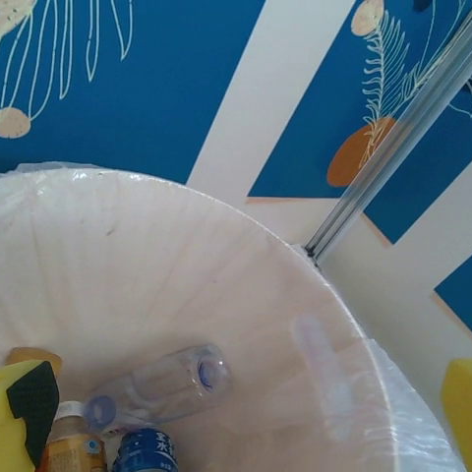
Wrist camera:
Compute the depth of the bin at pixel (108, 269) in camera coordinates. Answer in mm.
About 313mm
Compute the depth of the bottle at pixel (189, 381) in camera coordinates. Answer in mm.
About 321mm
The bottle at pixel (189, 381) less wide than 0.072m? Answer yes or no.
Yes
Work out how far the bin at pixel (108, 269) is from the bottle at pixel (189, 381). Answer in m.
About 0.11m
